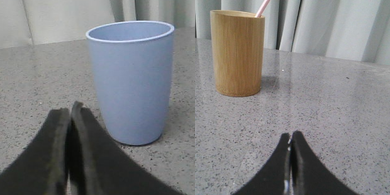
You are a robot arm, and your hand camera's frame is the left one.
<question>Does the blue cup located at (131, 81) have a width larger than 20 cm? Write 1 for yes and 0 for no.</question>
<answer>0</answer>
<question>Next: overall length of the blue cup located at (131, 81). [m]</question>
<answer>approx. 0.122 m</answer>
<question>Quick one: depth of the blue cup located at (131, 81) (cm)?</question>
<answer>approx. 25.7 cm</answer>
